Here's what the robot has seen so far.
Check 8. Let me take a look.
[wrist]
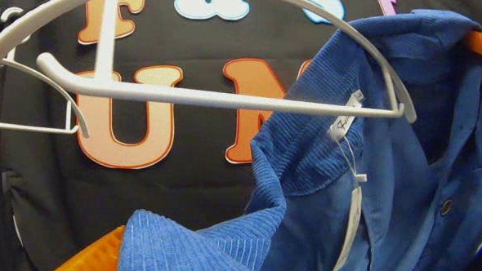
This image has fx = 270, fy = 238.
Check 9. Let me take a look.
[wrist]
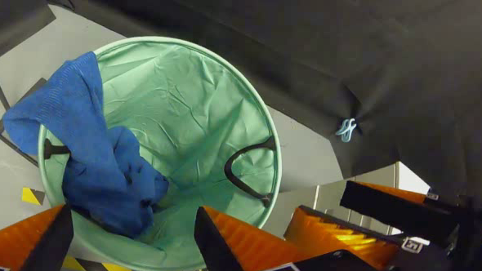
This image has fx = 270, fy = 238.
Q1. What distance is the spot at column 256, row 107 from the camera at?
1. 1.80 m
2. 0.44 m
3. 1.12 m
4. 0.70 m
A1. 2

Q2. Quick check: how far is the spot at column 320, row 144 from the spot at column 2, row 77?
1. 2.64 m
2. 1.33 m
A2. 2

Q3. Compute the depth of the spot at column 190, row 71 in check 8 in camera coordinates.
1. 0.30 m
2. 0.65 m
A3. 2

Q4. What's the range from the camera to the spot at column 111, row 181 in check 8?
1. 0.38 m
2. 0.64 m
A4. 2

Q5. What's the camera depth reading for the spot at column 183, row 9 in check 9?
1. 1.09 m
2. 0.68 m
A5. 2

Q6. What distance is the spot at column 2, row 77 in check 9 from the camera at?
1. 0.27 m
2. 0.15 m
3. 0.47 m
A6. 3

